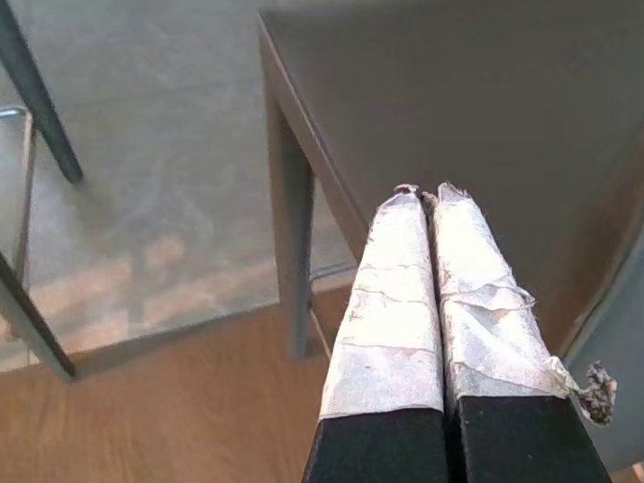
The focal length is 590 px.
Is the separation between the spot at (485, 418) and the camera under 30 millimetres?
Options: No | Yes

No

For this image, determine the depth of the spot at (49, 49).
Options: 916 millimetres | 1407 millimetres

1407 millimetres

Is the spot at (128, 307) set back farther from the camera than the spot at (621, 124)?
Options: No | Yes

Yes

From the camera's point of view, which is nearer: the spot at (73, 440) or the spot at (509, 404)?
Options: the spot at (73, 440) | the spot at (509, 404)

the spot at (509, 404)

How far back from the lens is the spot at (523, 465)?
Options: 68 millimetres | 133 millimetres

68 millimetres

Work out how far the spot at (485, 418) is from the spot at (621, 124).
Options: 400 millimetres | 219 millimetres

400 millimetres

